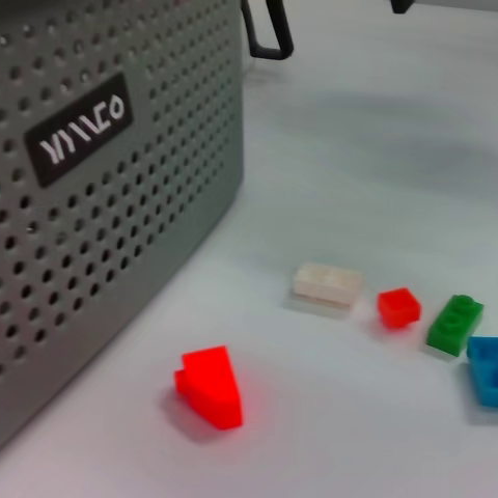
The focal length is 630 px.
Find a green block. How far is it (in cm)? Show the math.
Position in the image: (453, 326)
Opposite edges: (439, 314), (470, 333)
Size in the image = sqrt((470 - 439)**2 + (333 - 314)**2) = 36 px
Physical size ~ 1.6 cm
Distance = focal length * physical size / size in the image = 630 * 1.6 / 36 = 28.0 cm
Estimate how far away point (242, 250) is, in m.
0.350
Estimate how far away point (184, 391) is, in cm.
25.5
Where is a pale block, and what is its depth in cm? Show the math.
Position in the image: (320, 282)
Opposite edges: (295, 277), (360, 291)
Size in the image = sqrt((360 - 295)**2 + (291 - 277)**2) = 66 px
Physical size ~ 3.3 cm
Distance = focal length * physical size / size in the image = 630 * 3.3 / 66 = 31.5 cm
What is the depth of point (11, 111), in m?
0.199
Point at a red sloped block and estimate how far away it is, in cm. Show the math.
Position in the image: (204, 381)
Opposite edges: (197, 352), (217, 428)
Size in the image = sqrt((217 - 197)**2 + (428 - 352)**2) = 79 px
Physical size ~ 3.2 cm
Distance = focal length * physical size / size in the image = 630 * 3.2 / 79 = 25.5 cm
